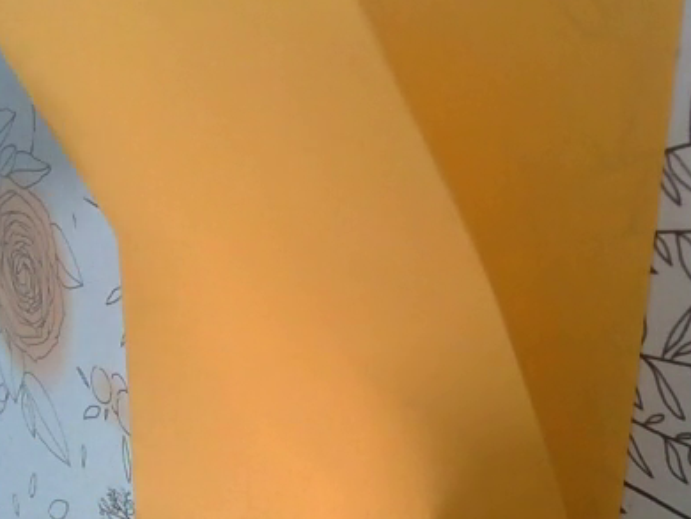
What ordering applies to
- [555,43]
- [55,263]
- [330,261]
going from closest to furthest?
[555,43]
[330,261]
[55,263]

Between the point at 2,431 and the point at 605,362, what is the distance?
0.569 ft

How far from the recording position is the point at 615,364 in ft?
0.227

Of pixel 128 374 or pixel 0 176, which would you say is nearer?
pixel 128 374

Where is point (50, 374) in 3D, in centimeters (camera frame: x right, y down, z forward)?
(-6.7, 2.7, 16.7)

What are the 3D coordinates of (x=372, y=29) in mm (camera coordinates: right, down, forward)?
(3, -26, 82)

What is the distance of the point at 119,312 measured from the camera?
14.1cm

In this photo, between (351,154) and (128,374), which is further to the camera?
(128,374)

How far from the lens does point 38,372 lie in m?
0.171

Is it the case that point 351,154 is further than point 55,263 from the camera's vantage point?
No

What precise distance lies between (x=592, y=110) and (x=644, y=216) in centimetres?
1.2

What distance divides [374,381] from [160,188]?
0.050 m

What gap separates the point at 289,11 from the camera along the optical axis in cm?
9.0

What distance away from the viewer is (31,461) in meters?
0.182

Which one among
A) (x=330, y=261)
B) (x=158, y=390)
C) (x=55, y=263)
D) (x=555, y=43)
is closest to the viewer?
(x=555, y=43)

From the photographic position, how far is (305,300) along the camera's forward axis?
0.097 meters

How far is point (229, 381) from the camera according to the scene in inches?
4.45

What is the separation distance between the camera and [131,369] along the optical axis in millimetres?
137

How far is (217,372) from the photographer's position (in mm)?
115

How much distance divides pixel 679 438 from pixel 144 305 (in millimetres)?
94

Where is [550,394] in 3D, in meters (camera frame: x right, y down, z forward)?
(0.022, 0.015, 0.073)
